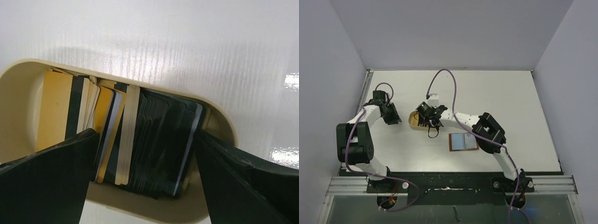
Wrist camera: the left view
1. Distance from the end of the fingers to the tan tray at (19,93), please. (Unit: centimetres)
11.5 cm.
